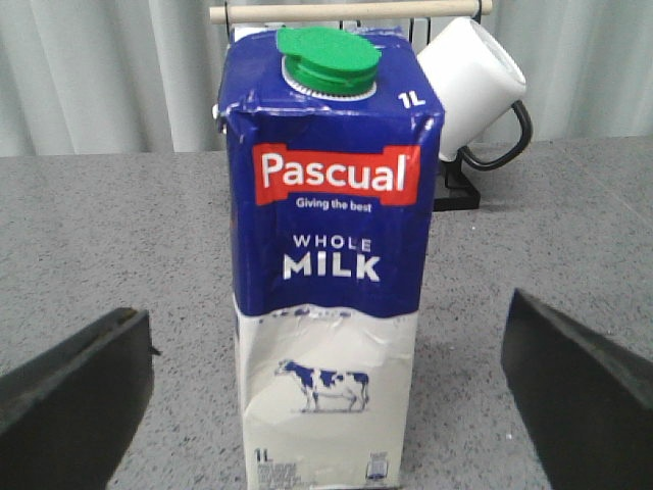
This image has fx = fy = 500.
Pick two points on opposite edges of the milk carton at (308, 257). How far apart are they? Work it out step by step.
Actual size ~ 6.9 cm
Edges: (233, 259), (423, 256)
Size in the image = sqrt((423 - 233)**2 + (259 - 256)**2) = 190 px
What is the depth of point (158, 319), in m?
0.355
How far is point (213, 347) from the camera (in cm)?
33.2
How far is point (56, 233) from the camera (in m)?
0.455
